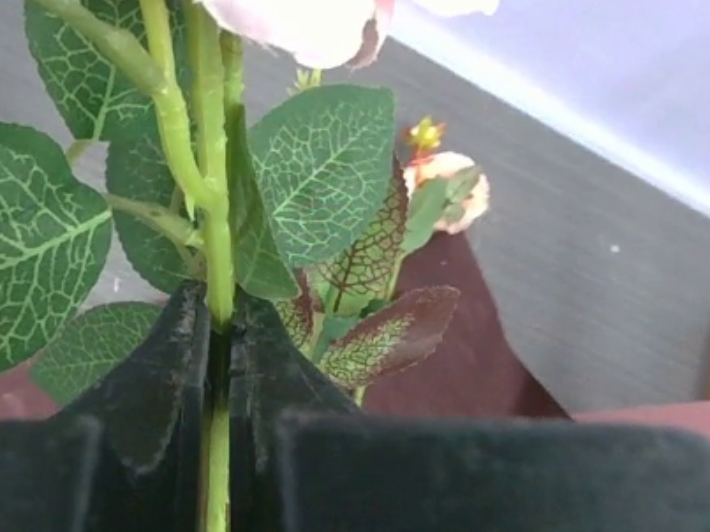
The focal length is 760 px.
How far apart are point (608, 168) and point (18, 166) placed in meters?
0.845

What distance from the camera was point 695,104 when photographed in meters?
0.823

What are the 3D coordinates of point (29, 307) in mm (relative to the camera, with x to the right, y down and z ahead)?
(-49, 6, 109)

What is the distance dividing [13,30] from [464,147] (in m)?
0.442

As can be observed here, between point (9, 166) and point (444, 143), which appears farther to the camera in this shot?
point (444, 143)

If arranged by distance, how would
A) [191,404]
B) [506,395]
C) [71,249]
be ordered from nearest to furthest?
[191,404] < [71,249] < [506,395]

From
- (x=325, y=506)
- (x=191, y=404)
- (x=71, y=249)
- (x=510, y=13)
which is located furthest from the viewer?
(x=510, y=13)

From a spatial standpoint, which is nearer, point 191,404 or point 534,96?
point 191,404

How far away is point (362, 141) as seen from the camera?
0.139 meters

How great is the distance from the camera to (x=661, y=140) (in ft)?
2.880

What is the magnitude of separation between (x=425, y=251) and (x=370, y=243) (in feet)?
1.850

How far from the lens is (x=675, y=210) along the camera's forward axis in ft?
2.997

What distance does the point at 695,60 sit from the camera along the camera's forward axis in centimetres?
77.5

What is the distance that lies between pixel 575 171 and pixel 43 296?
2.624ft

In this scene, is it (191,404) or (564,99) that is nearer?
(191,404)

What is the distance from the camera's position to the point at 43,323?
11.2cm

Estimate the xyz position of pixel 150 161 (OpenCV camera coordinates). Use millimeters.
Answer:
(-33, -17, 119)

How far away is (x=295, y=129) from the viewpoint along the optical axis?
0.436 ft

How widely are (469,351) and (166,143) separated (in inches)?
24.13

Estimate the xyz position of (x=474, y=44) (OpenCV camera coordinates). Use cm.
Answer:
(12.1, -22.9, 80.2)

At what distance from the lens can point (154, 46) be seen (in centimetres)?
9.9

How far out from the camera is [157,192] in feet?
0.399

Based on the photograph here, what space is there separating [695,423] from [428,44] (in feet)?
1.421
